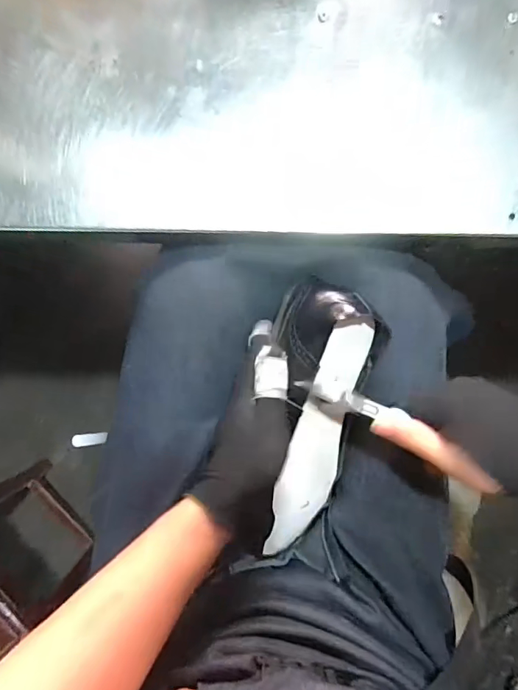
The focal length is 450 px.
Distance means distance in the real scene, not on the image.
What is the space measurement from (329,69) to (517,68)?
0.157m

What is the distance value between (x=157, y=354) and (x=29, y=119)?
223 millimetres

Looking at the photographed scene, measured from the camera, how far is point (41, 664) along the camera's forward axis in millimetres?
281

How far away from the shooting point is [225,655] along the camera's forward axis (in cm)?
36.2

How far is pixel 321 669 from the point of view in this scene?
365mm

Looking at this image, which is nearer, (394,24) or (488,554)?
(394,24)

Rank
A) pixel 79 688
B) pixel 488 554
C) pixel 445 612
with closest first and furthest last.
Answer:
1. pixel 79 688
2. pixel 445 612
3. pixel 488 554

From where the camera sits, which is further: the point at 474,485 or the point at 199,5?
the point at 199,5

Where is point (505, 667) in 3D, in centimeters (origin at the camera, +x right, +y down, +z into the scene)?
(57.9, 75.7, 106.2)

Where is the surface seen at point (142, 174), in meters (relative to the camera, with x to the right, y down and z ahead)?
(-0.098, -0.143, 0.380)

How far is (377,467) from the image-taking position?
1.312 feet

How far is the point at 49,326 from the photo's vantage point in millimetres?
1263

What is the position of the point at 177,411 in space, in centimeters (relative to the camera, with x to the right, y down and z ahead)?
(-7.4, 6.1, 41.3)

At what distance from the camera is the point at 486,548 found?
1201mm

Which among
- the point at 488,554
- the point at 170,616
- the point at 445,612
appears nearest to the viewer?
the point at 170,616

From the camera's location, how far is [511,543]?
1.171 metres

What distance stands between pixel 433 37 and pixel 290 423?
343 mm

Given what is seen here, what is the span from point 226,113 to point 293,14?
102 mm

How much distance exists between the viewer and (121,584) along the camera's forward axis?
307mm

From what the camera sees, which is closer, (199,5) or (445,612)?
(199,5)

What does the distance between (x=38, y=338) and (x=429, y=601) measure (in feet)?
3.808

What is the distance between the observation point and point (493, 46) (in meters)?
0.378

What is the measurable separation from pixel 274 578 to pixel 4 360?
1.060 metres
